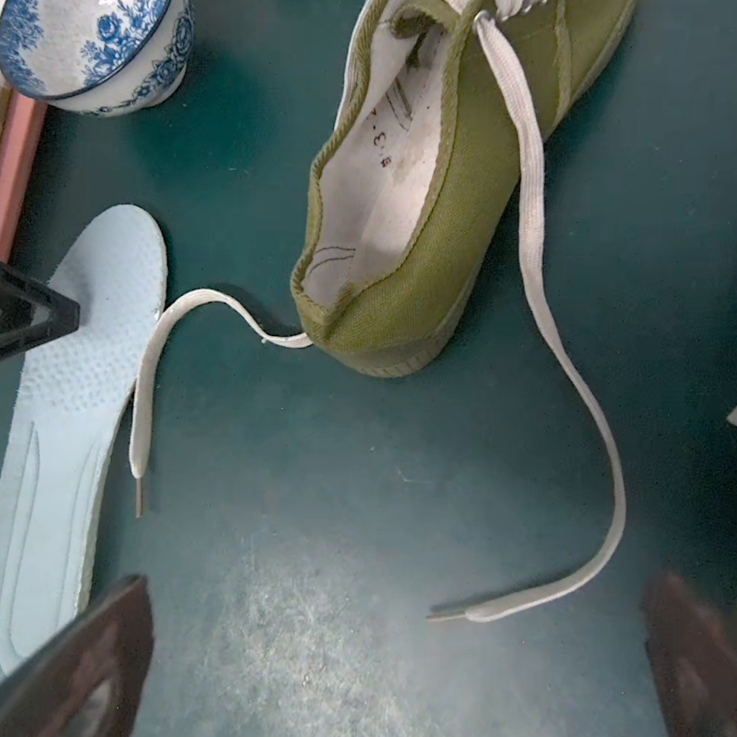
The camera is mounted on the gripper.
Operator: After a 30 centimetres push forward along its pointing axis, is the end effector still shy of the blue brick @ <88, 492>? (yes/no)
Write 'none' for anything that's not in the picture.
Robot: none
